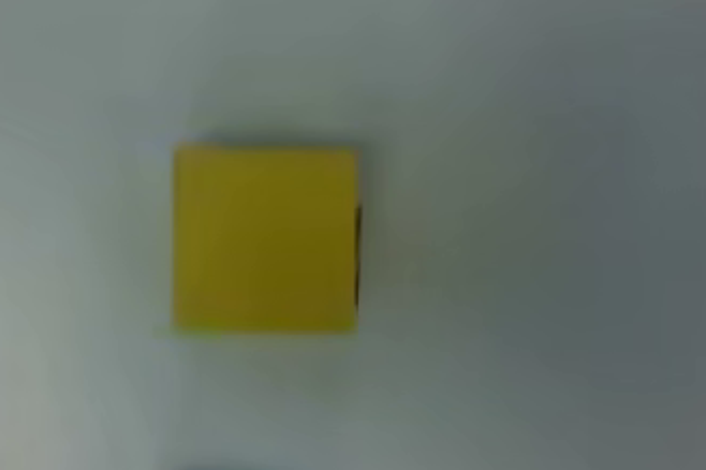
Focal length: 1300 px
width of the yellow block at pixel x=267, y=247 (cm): 3.9
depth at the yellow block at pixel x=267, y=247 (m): 0.279
